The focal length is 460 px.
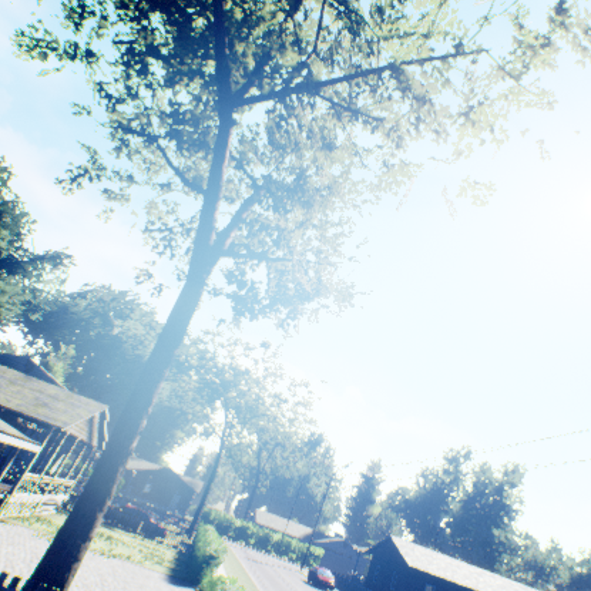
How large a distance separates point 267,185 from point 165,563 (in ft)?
70.8

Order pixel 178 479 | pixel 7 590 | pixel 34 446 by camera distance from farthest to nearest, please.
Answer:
pixel 178 479
pixel 34 446
pixel 7 590

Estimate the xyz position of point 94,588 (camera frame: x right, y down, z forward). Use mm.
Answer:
(-6501, 9734, 15560)

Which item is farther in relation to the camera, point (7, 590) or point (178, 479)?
point (178, 479)

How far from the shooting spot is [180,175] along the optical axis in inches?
552

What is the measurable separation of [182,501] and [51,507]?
55.3m

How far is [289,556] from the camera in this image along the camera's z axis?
70026 millimetres

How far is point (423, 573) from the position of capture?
40.9m

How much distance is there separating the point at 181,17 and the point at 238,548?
5714 cm

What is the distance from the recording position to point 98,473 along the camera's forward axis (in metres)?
10.2

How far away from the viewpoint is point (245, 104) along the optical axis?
1285 centimetres

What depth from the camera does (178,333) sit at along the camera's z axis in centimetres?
1165

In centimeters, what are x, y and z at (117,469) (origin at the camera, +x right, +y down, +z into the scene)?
(-377, 380, 1027)

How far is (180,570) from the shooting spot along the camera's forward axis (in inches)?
988

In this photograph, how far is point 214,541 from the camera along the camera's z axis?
970 inches

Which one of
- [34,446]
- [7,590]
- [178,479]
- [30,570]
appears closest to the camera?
[7,590]

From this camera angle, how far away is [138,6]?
1449 centimetres

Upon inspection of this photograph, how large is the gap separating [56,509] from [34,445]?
11.2m

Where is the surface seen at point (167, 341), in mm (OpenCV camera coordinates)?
(-3010, 1139, 11494)

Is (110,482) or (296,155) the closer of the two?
(110,482)

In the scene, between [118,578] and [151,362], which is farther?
[118,578]

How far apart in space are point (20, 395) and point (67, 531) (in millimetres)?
18885

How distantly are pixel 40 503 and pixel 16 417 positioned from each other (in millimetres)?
7257
